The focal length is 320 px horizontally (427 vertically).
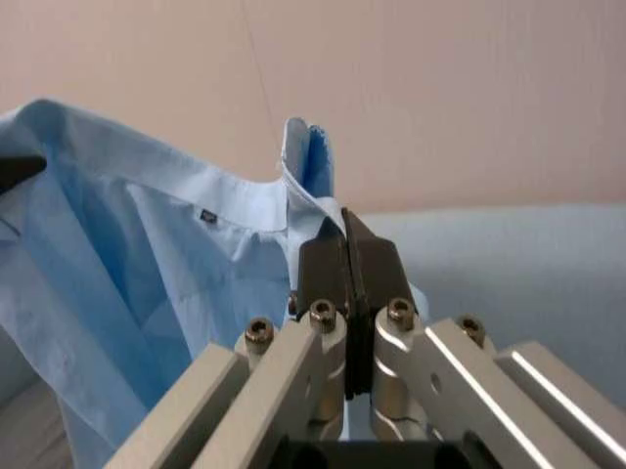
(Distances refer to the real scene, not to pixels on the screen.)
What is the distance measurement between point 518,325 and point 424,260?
14.0 centimetres

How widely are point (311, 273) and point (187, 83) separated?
2.321 feet

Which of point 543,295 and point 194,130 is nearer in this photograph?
point 543,295

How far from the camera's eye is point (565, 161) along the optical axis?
46.8 cm

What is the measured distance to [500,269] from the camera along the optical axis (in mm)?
436

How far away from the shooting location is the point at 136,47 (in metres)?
0.726

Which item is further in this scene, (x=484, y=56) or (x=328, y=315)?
(x=484, y=56)

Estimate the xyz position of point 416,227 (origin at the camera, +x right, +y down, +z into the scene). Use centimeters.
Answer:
(17.2, -1.1, 51.6)

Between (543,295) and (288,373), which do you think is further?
(543,295)

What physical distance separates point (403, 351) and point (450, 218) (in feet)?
1.513

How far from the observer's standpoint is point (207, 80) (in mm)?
682

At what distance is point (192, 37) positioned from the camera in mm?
656

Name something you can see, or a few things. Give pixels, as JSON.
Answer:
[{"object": "shirt", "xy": [118, 293]}, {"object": "small dark tag", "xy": [207, 215]}]

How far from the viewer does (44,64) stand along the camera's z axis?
2.897 ft

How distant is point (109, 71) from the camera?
792 mm

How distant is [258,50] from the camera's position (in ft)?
1.992

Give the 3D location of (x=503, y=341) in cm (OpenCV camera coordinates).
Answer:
(27.6, 11.3, 45.0)

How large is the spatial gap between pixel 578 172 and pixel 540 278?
0.158m
